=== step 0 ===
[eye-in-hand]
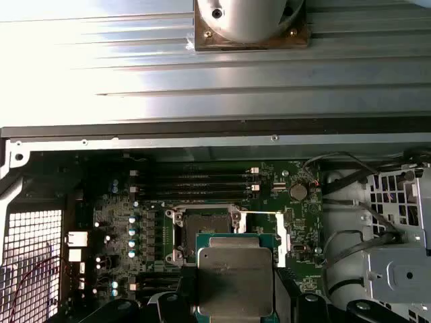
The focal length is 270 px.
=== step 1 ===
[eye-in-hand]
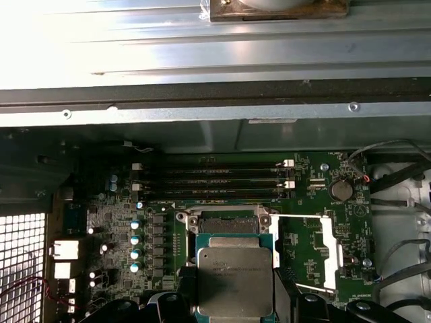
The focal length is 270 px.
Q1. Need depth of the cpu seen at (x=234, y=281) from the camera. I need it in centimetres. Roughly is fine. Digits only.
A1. 15

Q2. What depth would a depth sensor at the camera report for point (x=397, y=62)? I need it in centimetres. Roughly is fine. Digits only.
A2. 30

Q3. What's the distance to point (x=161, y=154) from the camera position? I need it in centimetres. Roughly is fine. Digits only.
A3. 28

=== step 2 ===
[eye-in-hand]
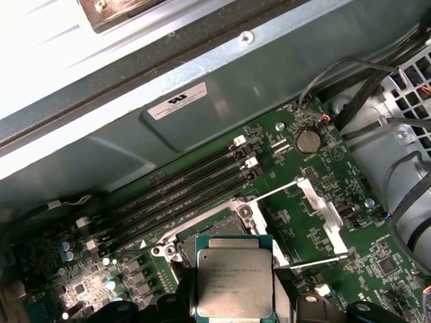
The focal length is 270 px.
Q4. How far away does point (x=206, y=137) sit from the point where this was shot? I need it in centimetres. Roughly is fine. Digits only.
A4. 22

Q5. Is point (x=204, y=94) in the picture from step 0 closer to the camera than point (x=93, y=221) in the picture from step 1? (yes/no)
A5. No.

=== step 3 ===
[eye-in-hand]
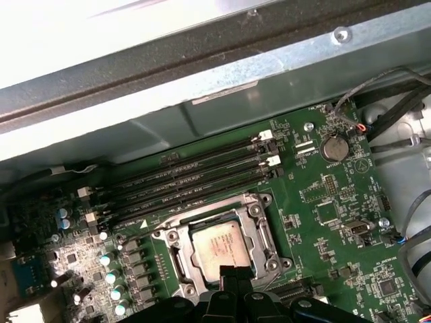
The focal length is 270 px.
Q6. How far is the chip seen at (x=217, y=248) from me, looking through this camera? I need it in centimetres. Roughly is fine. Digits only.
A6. 21

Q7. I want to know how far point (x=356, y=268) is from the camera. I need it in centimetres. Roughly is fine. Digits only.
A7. 22

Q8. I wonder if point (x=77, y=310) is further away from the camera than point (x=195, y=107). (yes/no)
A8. Yes.

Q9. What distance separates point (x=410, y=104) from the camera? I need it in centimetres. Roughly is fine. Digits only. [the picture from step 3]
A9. 23

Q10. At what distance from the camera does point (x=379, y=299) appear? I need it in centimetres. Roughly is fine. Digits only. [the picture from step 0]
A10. 24

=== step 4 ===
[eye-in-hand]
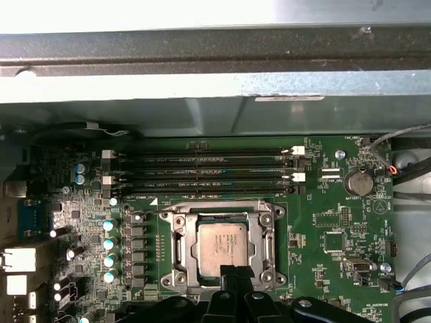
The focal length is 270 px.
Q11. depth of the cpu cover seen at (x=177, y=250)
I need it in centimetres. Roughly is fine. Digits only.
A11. 22

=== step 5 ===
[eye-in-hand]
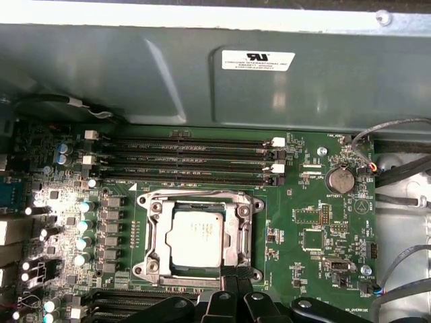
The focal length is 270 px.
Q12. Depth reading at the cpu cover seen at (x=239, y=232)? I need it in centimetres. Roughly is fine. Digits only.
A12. 21

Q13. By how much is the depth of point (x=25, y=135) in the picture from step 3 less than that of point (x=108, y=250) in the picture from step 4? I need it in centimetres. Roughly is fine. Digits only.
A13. 15

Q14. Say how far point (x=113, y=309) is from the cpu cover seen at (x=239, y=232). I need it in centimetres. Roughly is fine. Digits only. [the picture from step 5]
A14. 11

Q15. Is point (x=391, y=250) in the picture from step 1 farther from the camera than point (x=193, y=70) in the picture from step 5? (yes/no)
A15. Yes.

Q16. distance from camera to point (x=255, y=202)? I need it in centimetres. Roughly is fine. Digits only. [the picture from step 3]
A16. 21

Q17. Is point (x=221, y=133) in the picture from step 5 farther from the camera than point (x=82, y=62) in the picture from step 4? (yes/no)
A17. Yes.

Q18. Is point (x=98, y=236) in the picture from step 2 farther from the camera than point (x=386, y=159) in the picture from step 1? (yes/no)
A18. No.

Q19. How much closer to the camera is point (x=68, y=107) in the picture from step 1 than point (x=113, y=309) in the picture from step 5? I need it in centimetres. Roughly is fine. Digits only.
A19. 8

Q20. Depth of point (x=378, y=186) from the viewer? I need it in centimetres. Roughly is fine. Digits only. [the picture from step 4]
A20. 22

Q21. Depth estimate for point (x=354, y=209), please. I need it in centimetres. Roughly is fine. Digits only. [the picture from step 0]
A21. 34

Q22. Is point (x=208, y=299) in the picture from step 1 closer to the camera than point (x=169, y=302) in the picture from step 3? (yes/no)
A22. No.

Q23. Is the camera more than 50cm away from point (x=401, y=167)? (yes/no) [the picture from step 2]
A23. No.

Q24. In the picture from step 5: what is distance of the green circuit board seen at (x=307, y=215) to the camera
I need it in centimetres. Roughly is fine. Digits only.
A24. 22

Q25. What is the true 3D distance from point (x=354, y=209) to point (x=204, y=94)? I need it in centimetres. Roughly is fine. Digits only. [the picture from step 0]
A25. 25

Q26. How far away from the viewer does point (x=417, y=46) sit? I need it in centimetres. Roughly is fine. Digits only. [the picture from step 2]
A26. 21

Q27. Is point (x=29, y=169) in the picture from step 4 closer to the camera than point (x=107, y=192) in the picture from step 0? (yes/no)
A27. Yes.

